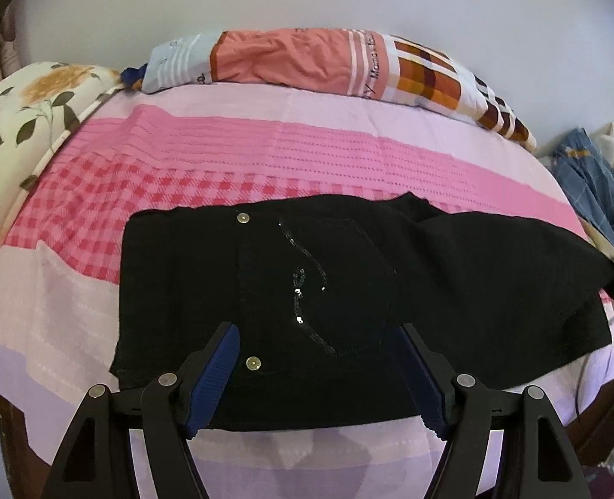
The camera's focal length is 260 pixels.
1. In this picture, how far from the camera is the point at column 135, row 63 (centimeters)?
Somewhere near 41.9 centimeters.
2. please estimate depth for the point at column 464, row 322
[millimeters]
Around 192 millimeters.
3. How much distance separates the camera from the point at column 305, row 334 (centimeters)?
Its depth is about 17.5 centimeters.
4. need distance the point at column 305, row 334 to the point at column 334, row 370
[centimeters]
Straight line: 3.2 centimeters.
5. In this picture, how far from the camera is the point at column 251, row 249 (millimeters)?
The camera is 200 millimeters from the point at column 251, row 249.
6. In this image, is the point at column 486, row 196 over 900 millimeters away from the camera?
no
